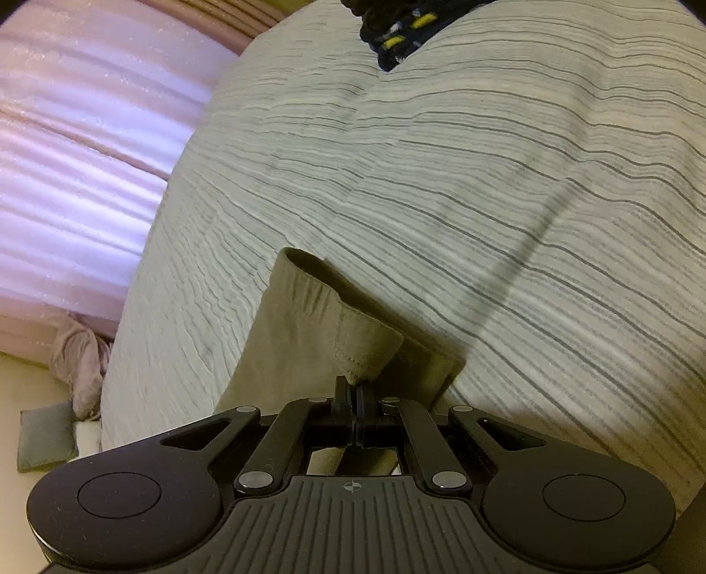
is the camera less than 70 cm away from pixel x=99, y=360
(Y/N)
N.

